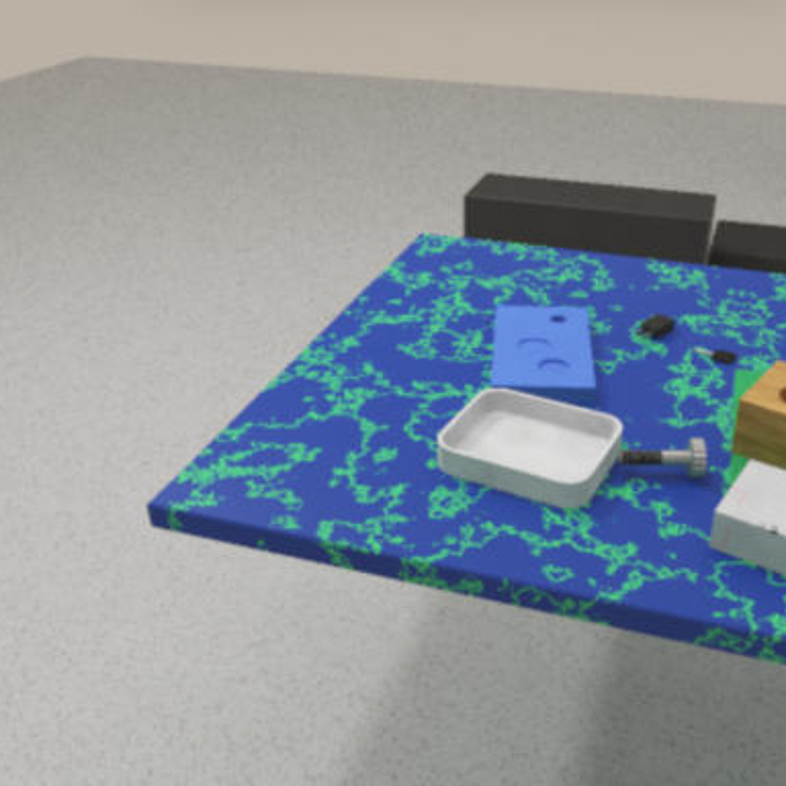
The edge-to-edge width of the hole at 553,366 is 3.5 centimetres.
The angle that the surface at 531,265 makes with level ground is 0°.
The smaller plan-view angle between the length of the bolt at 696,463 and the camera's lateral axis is 5°.
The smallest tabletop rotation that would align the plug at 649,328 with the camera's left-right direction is 40°.
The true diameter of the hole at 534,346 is 4.2 centimetres.
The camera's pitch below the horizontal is 31°.
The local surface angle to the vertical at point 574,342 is 90°.
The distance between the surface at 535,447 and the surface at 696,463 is 16.5 centimetres.
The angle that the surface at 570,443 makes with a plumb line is 90°.
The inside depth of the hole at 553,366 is 0.5 centimetres.
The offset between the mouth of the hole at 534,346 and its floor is 0.3 centimetres.
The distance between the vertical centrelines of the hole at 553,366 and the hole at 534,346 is 5.3 centimetres.
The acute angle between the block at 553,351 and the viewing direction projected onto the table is 9°.
